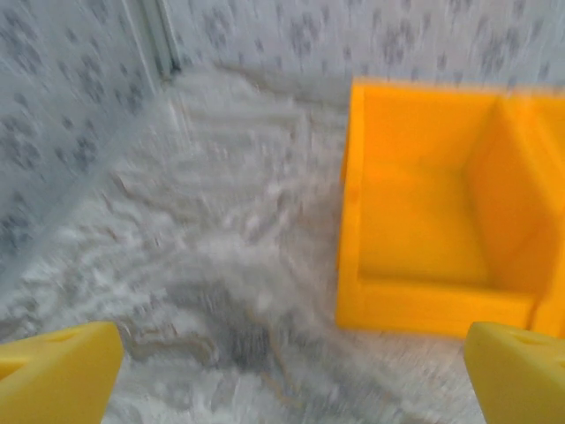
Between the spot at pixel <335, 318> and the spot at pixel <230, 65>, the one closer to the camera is the spot at pixel <335, 318>.
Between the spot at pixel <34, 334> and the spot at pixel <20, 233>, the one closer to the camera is the spot at pixel <34, 334>.
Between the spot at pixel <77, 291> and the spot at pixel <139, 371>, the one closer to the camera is the spot at pixel <139, 371>.
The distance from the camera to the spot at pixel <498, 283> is 23.0 cm.
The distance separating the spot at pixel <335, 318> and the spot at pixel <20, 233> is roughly 31.1 cm.
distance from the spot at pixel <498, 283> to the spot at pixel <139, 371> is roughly 23.9 cm
